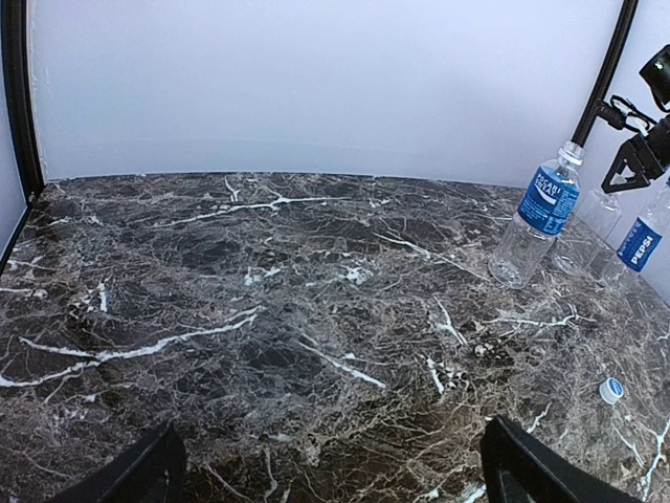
Does the spot at pixel (361, 327) fall at a range of less than 72 centimeters from the camera? Write 1 for yes and 0 for no.
Answer: 1
What's the depth to the spot at pixel (250, 405)? Round it.
Answer: 25 centimeters.
Does the spot at pixel (62, 310) lie farther from the camera than the spot at pixel (496, 71)? Write 1 for yes and 0 for no.
Answer: 0
Let me check the distance from the spot at pixel (496, 71) to the spot at pixel (313, 403). Round it.
Answer: 67 centimeters.
Of the two, the spot at pixel (313, 403) and the spot at pixel (267, 242), which one is farther back?
Answer: The spot at pixel (267, 242).
What depth would a depth sensor at the camera report for the spot at pixel (305, 436)? Round it.
Answer: 24 centimeters.
